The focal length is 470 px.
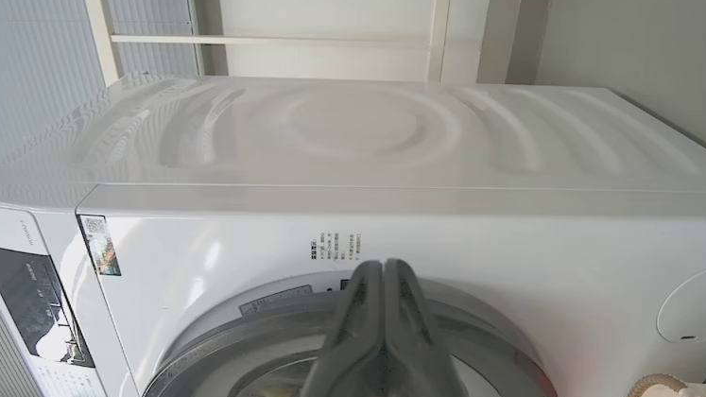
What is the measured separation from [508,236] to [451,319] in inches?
3.42

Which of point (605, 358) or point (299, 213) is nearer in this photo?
point (299, 213)

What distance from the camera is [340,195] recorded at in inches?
16.18

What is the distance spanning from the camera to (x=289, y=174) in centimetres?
44.1

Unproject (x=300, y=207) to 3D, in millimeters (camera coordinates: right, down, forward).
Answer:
(-46, 8, 397)

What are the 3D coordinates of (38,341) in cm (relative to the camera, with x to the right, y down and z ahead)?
(-32.8, 14.9, 48.1)

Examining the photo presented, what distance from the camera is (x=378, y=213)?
1.273ft

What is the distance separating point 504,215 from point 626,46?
19.34 inches

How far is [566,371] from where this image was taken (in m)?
0.487

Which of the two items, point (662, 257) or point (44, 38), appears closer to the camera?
point (662, 257)

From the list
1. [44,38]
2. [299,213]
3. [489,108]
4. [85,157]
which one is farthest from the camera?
[44,38]

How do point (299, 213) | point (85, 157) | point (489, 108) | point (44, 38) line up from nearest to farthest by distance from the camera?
1. point (299, 213)
2. point (85, 157)
3. point (489, 108)
4. point (44, 38)

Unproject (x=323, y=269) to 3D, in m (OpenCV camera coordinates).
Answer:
(-0.027, 0.065, 0.416)

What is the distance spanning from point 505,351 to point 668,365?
22.2 cm

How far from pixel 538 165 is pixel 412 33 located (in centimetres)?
72.5

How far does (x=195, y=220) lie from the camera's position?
39.1 centimetres

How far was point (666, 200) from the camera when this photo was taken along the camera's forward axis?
15.70 inches

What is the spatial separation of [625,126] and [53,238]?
60.7 centimetres

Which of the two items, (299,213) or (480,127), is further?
(480,127)

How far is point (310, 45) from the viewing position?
3.576 ft

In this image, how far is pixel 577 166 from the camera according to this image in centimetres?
44.9

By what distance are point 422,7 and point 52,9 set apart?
81.9cm

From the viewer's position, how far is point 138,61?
1072 mm
